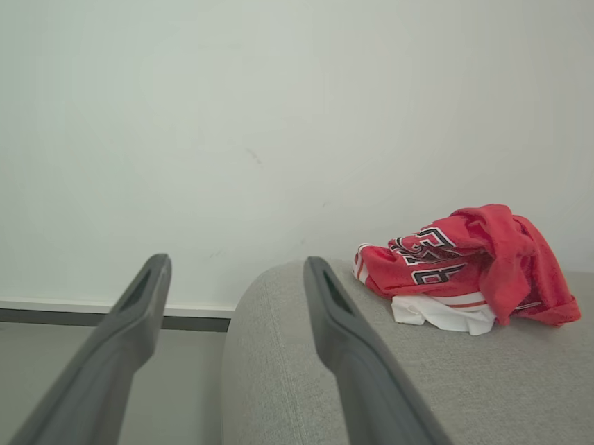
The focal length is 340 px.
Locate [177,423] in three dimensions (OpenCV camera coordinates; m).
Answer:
(-0.214, 0.363, 0.559)

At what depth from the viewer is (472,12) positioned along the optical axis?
2.139 feet

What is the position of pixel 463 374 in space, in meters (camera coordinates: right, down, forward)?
(0.144, 0.133, 0.309)

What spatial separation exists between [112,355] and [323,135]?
2.108 ft

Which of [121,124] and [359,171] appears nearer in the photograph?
[121,124]

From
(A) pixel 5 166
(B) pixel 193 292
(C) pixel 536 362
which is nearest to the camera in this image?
(C) pixel 536 362

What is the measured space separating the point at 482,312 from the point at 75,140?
669 mm

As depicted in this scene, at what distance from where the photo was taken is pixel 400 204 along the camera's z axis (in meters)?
0.769

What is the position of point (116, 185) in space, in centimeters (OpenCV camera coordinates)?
(-35.1, -7.4, 61.7)

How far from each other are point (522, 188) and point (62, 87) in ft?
3.120

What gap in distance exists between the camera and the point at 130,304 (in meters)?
0.081

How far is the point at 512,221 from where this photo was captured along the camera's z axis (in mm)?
327

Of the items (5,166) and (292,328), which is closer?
(292,328)

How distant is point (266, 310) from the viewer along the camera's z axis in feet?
1.332

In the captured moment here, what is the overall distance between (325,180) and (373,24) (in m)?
0.280

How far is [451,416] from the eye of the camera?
268mm

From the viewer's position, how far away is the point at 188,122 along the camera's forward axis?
1.989 feet

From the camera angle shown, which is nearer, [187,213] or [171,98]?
[171,98]

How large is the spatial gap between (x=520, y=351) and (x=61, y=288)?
31.66 inches

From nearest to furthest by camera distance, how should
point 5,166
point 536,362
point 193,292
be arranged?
point 536,362
point 5,166
point 193,292

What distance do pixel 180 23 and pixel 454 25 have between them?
1.566 feet

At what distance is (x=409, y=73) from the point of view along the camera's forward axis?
665 mm

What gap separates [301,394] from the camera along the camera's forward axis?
0.294 metres
